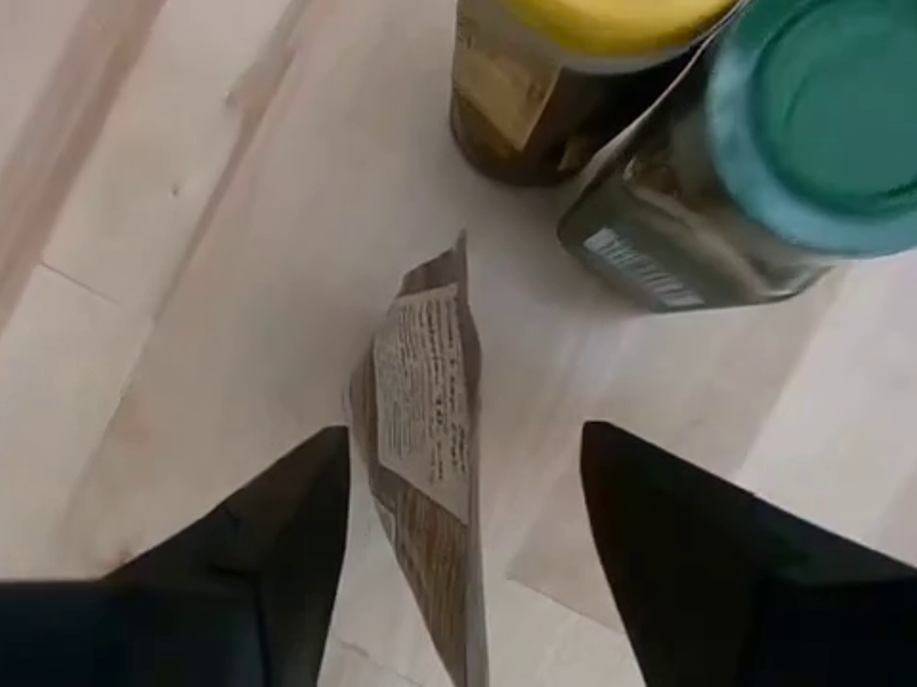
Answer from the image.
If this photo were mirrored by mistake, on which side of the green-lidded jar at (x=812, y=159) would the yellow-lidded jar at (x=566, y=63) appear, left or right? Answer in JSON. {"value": "right"}
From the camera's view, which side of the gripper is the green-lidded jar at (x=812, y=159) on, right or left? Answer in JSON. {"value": "right"}
